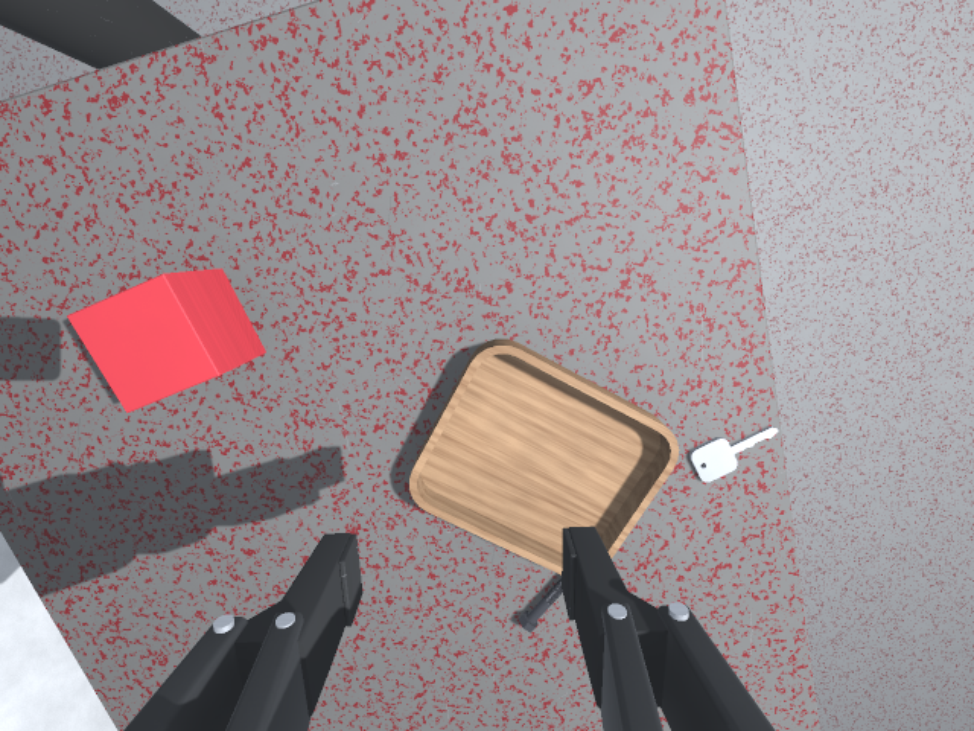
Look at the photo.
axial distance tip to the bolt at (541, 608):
16cm.
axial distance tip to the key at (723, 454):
16cm.
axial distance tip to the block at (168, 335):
11cm.
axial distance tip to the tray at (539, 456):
16cm.
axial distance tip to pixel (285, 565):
17cm.
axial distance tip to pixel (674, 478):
17cm.
